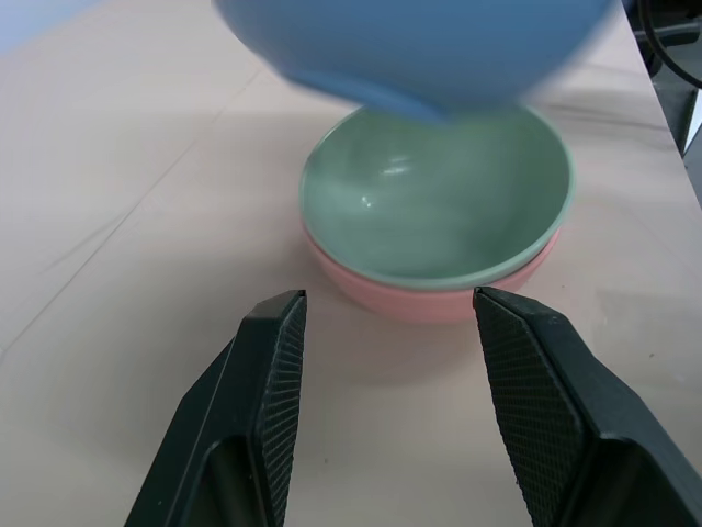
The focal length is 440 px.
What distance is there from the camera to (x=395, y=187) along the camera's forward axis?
0.26 m

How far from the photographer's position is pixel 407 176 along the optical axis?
0.866 ft

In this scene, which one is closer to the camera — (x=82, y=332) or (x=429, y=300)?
(x=429, y=300)

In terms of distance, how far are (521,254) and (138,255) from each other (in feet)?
0.80

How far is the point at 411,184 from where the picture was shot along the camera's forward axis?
264 mm

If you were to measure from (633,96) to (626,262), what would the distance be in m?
0.20

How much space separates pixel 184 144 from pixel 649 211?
35.7 cm

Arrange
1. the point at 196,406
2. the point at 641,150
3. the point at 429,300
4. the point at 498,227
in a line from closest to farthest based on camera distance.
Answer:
the point at 196,406 → the point at 429,300 → the point at 498,227 → the point at 641,150

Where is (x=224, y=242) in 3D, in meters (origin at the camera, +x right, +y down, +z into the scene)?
(-0.085, -0.016, 0.292)

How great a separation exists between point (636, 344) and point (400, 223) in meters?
0.14

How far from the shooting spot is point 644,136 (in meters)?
0.33

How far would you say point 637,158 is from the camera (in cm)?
31.3

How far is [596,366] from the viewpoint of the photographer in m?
0.07

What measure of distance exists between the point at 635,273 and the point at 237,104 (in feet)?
1.16

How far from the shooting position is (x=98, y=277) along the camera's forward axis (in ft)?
0.94

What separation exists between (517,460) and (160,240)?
28.0cm

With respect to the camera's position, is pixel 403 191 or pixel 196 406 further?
pixel 403 191

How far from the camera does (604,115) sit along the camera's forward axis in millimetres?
353

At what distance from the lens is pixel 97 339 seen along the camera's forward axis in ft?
0.83

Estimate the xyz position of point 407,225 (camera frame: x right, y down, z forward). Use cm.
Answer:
(3.3, -2.4, 25.8)

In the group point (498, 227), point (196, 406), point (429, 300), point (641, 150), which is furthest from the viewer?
point (641, 150)

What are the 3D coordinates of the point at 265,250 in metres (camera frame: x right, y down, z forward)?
(-0.055, -0.009, 0.281)

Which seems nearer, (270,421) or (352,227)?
(270,421)
